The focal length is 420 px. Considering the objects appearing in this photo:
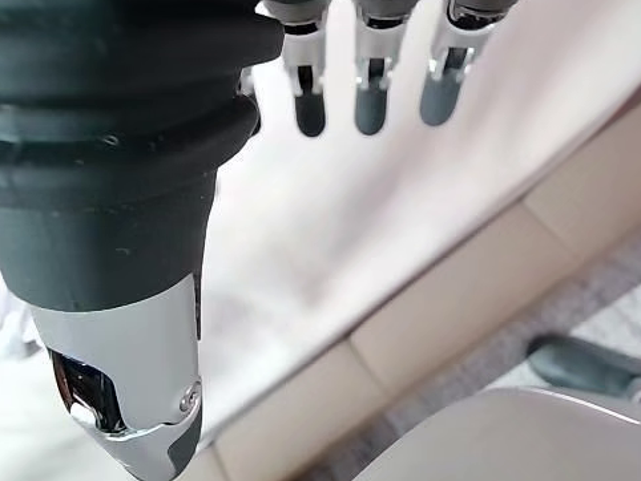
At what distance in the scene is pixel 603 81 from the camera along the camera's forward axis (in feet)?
0.99

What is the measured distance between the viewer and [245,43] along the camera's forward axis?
6.0 centimetres

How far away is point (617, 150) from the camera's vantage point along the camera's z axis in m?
0.35

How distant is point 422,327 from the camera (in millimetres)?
396

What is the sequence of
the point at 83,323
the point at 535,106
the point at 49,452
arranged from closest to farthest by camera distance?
the point at 83,323 → the point at 535,106 → the point at 49,452

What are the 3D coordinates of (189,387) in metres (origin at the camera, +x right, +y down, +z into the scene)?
(-0.026, 0.030, 0.085)

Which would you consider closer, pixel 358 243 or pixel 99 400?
pixel 99 400

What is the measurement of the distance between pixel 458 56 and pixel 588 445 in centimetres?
21.7

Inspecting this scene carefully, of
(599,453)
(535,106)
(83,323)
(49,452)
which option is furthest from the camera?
(49,452)

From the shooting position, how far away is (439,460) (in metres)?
0.25

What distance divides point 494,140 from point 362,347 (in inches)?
8.82

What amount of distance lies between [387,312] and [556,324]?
0.29 meters

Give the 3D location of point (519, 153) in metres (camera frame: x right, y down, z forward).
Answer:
(0.154, -0.068, 0.328)

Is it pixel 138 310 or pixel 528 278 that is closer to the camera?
pixel 138 310

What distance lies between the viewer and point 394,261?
36.2cm

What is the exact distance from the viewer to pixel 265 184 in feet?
0.99

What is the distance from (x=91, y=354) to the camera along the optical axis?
0.07 metres

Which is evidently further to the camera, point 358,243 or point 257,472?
point 257,472

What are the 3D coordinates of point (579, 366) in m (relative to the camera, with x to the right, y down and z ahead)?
(0.311, 0.150, 0.515)

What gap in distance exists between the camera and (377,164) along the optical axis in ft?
1.00

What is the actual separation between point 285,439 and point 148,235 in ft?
1.42

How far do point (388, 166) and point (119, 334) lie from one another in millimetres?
265

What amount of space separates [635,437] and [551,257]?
0.541 feet
